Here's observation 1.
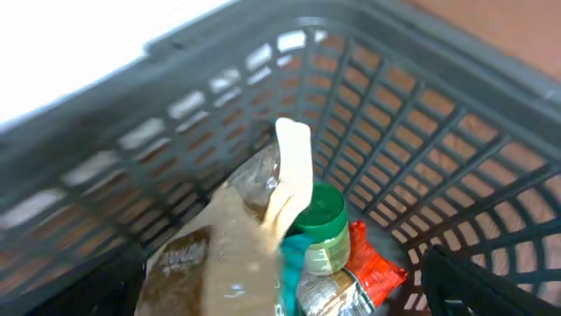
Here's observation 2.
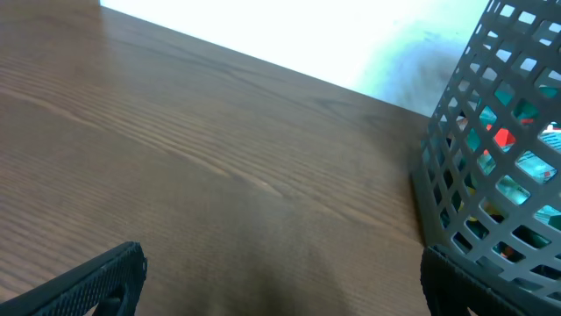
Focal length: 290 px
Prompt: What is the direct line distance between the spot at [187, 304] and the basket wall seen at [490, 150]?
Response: 259mm

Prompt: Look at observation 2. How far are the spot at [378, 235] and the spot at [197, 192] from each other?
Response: 196mm

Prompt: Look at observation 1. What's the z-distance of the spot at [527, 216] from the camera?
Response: 211mm

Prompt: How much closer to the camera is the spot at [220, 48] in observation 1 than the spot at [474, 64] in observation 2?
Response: 125mm

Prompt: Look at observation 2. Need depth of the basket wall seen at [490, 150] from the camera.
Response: 220mm

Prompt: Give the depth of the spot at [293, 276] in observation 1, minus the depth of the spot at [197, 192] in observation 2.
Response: -74mm

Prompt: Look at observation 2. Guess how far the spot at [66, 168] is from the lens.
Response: 272mm

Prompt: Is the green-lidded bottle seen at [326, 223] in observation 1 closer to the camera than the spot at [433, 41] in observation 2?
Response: yes

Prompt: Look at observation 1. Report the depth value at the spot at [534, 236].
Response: 206mm

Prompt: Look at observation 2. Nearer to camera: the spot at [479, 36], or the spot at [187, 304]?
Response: the spot at [187, 304]

